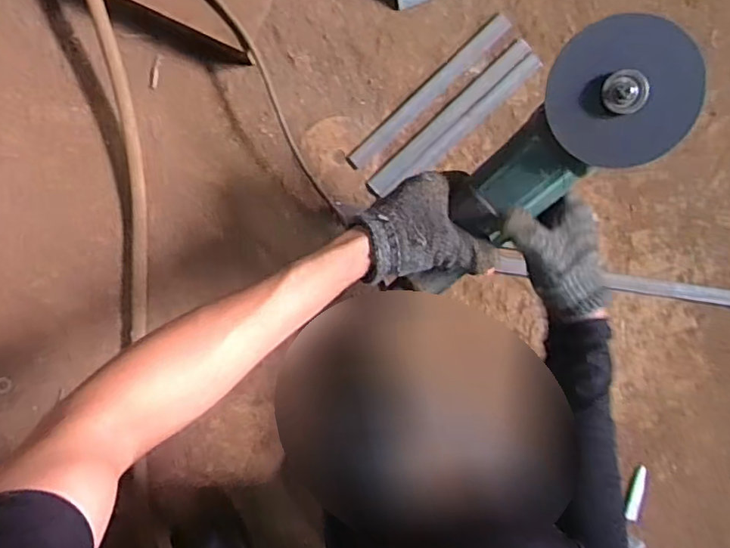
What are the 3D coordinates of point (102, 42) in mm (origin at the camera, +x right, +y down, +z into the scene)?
(-282, -249, 606)

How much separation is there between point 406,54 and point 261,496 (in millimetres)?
559

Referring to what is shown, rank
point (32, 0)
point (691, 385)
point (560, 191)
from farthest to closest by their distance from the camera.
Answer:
point (691, 385), point (32, 0), point (560, 191)

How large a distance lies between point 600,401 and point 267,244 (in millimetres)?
399

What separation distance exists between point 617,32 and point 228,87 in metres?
0.433

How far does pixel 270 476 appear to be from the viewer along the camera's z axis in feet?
2.261

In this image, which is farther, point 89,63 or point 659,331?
point 659,331

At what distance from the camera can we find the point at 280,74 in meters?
0.658

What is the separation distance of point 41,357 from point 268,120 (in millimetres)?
392

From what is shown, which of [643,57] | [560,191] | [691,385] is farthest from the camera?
[691,385]

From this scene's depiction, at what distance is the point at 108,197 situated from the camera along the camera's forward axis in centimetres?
66.3

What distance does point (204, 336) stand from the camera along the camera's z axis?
0.401m

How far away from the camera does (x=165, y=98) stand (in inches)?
25.89

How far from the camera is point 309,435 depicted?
688 millimetres

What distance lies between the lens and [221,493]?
2.261 feet

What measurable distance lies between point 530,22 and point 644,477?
0.587m

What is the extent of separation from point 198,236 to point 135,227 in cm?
7.3

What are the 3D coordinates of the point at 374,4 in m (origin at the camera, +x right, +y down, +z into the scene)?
(0.011, -0.315, 0.659)

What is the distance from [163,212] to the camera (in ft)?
2.167

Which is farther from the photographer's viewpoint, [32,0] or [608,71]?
[32,0]

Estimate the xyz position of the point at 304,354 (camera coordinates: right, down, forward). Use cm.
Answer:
(-7.3, 9.7, 68.0)

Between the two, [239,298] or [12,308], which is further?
[12,308]

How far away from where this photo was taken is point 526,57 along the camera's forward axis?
2.161ft
